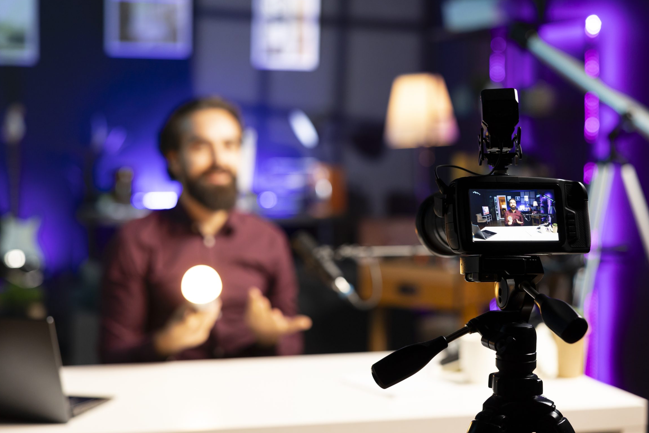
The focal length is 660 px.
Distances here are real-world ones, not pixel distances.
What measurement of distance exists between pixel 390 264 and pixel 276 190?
1555 mm

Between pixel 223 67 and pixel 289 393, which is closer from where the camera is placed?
pixel 289 393

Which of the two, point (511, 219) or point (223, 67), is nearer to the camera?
point (511, 219)

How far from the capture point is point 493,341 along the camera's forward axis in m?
0.76

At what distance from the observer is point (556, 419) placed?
767 mm

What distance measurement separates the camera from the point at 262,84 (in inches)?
193

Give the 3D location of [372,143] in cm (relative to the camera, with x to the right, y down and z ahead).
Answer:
(37, -56, 511)

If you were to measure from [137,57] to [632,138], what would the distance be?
335 centimetres

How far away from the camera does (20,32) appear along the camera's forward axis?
4.65m

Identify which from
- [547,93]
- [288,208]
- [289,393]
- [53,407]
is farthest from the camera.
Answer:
[288,208]

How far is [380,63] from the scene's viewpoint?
5178 mm

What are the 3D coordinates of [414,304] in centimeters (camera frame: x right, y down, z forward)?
(44, 42, 319)

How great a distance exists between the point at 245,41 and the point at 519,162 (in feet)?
8.32

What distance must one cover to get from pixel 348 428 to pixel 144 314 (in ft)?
4.30

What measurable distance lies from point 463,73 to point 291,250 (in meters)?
1.76

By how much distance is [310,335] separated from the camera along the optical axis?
3.67 m

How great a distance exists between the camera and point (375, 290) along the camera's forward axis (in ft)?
10.9

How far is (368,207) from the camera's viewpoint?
5059 millimetres

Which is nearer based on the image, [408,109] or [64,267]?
[408,109]

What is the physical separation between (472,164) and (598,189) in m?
1.77

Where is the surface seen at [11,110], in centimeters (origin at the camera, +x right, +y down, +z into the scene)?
(-220, -75, 466)

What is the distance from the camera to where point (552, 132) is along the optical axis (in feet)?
11.3

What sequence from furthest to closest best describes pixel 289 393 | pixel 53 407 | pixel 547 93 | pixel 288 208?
pixel 288 208
pixel 547 93
pixel 289 393
pixel 53 407
